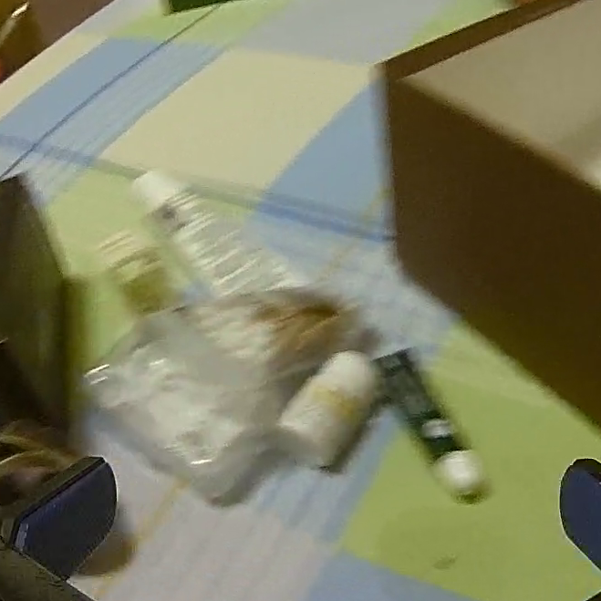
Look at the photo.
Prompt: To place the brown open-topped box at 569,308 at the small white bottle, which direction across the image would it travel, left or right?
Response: left

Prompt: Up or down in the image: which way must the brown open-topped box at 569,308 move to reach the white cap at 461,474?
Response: down

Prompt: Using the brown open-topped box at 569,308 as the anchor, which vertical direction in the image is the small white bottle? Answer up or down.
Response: down

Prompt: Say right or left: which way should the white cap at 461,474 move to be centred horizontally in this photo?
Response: left

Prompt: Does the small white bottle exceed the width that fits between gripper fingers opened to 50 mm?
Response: No

